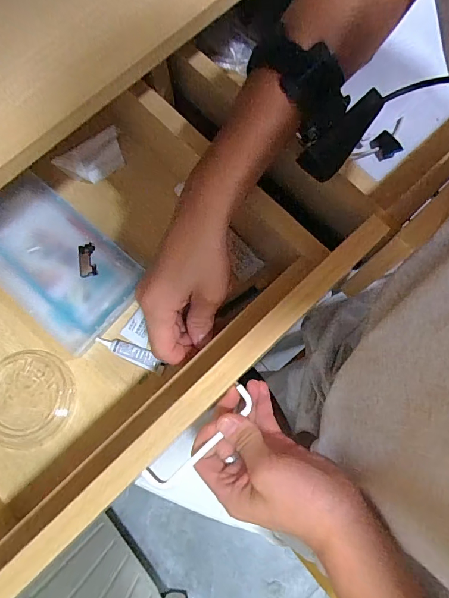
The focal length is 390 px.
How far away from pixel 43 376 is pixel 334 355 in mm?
296

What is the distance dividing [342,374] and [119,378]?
203mm

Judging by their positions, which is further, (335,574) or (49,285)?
(49,285)

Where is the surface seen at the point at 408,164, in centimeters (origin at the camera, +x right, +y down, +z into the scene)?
(19.4, -14.3, 41.1)

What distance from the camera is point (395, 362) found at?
0.947ft

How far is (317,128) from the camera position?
0.30 meters

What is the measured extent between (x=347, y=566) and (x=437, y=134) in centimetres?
41.5

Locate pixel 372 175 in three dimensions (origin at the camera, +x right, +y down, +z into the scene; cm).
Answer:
(15.8, -13.3, 41.5)

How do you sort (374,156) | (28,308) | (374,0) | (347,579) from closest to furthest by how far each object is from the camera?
(347,579)
(374,0)
(28,308)
(374,156)

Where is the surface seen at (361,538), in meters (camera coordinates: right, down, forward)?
(0.088, 0.154, 0.249)

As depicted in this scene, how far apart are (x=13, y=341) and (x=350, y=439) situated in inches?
12.55

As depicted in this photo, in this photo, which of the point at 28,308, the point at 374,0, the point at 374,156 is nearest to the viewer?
the point at 374,0

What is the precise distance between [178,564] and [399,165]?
0.90 m

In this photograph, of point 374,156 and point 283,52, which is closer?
point 283,52

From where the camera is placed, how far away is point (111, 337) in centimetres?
37.8

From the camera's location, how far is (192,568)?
853 mm

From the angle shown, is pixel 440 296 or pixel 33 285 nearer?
pixel 440 296

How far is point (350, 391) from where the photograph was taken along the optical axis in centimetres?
31.6

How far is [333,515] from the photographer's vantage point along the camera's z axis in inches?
10.03

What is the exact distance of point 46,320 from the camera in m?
0.37

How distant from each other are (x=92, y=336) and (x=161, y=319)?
109mm

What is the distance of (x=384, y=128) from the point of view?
0.43m

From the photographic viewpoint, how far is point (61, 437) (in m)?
0.35
